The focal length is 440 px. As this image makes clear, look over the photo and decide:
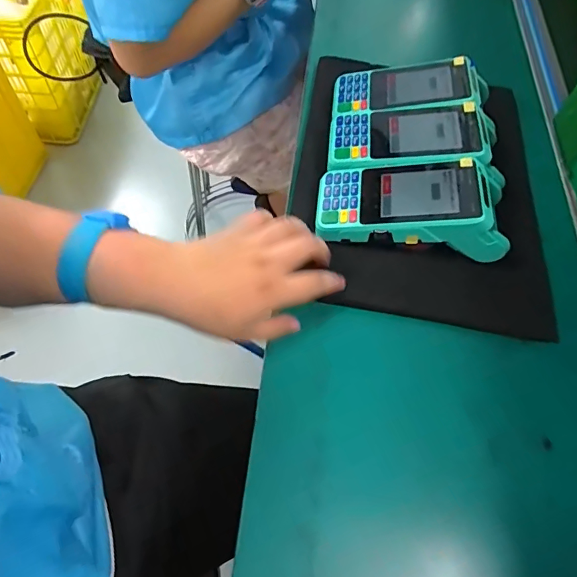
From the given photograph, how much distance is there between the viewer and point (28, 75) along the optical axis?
4.428 ft

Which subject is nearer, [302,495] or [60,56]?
[302,495]

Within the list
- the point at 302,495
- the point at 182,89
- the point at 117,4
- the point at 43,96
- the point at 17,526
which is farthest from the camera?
the point at 43,96

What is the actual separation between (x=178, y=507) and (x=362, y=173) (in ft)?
1.249

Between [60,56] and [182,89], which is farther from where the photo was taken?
[60,56]

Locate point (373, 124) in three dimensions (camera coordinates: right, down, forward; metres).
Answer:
(0.086, -0.167, 0.450)

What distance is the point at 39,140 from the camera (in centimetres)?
150.0

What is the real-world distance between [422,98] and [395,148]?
80 mm

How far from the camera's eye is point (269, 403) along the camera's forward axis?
34.3 cm

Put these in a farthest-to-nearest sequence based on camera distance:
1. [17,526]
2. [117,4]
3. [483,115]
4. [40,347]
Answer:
[40,347] → [117,4] → [483,115] → [17,526]

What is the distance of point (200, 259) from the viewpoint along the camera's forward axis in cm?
31.6

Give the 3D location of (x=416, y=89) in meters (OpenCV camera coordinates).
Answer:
(0.136, -0.211, 0.469)

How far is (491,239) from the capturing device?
382 mm

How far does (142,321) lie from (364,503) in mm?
406

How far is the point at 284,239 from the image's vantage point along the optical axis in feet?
1.141

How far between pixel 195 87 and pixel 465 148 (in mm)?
477

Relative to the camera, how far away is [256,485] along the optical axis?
323 mm

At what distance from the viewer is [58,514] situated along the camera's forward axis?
24.1 cm

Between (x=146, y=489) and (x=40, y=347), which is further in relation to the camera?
(x=40, y=347)

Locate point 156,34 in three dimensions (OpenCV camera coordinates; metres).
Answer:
(-0.155, -0.300, 0.520)

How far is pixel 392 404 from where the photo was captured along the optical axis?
339 millimetres

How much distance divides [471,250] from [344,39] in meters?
0.415

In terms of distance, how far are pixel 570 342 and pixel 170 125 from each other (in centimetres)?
65.3
